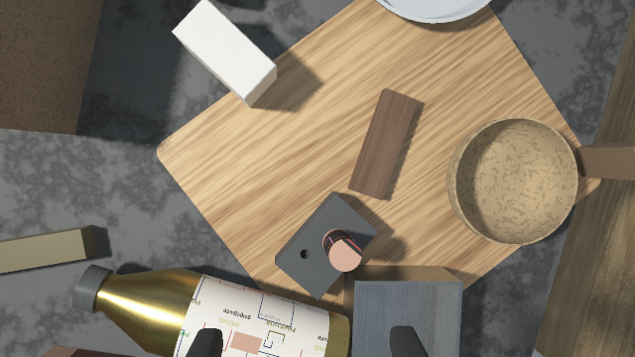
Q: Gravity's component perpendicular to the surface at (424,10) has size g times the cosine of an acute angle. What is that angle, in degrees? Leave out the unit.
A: 0
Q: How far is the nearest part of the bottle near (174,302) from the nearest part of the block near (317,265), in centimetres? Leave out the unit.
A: 0.5
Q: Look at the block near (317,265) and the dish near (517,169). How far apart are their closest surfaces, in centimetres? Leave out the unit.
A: 5.6
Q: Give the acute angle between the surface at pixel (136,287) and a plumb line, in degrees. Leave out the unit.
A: 39
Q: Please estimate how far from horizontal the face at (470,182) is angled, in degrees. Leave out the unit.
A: 0
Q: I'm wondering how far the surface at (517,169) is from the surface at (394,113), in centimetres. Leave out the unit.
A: 11.2
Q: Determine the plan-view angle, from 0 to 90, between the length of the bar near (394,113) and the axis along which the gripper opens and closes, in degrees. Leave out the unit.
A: 70
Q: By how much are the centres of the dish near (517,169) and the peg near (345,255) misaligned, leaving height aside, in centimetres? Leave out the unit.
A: 13.3
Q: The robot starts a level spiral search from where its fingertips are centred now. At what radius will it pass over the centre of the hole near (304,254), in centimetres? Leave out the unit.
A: 2.3
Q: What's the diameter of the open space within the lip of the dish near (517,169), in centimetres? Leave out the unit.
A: 8.9
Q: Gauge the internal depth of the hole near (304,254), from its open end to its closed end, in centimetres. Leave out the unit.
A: 0.7
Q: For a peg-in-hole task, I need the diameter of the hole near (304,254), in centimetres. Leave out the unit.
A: 0.7
